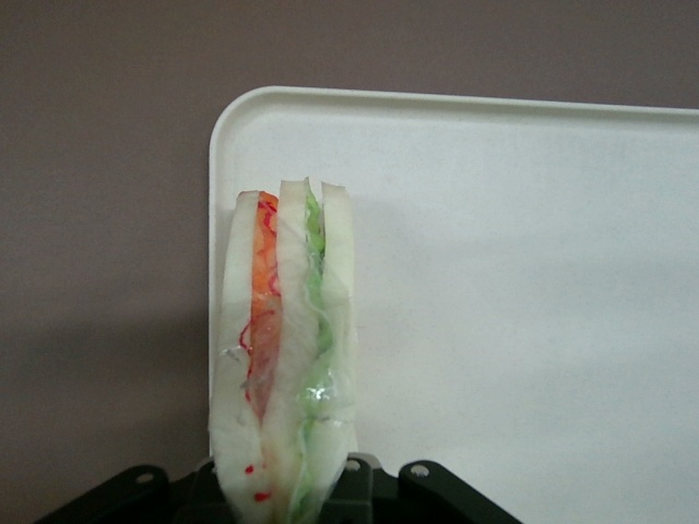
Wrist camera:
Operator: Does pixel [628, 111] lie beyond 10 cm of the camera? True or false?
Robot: true
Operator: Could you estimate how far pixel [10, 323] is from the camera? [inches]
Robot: about 8.4 in
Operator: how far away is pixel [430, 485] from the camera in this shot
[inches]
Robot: about 4.1 in
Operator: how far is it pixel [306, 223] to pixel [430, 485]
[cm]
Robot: about 7.9 cm
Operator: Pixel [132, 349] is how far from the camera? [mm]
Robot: about 219 mm
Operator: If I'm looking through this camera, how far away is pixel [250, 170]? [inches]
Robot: about 8.7 in
